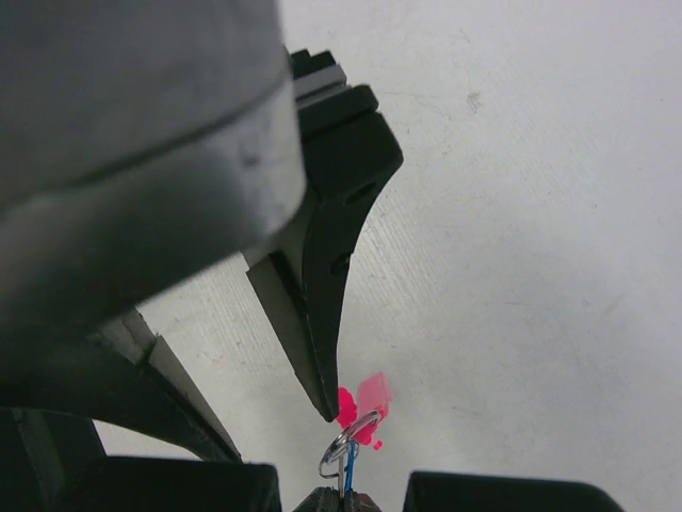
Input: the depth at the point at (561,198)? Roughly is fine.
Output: 10 in
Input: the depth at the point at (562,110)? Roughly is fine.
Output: 10 in
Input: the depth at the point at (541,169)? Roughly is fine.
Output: 11 in
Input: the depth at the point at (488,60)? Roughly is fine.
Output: 11 in
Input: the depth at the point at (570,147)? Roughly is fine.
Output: 10 in
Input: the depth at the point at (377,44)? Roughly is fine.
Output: 11 in
